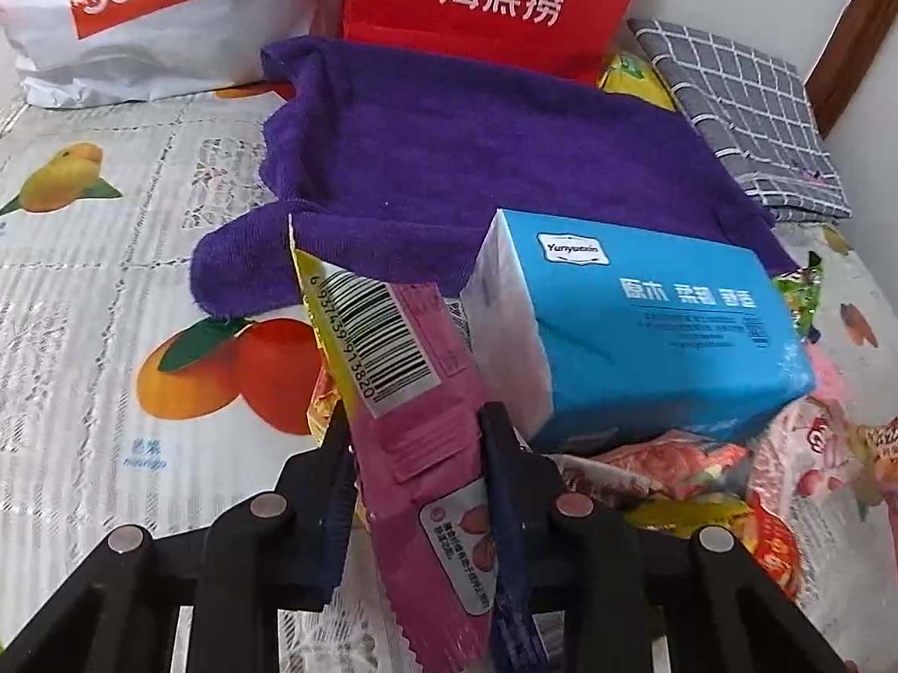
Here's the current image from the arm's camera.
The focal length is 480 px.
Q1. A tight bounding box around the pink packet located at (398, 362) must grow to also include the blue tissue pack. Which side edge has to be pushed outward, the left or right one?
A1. right

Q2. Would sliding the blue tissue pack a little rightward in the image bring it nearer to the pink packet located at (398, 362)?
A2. no

